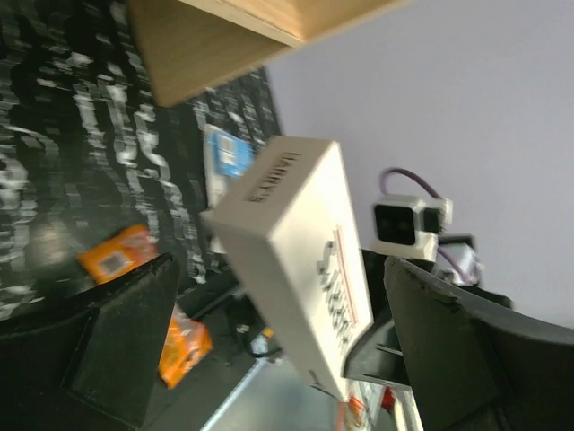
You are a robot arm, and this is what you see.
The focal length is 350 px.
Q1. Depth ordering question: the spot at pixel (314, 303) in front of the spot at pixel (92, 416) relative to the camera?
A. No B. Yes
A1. A

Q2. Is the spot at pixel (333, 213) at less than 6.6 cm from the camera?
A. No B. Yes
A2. A

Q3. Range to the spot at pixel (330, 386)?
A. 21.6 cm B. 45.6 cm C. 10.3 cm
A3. A

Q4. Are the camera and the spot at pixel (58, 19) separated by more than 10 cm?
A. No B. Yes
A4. B

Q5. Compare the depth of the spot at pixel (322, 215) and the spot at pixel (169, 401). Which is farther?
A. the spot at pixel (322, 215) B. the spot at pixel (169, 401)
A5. B

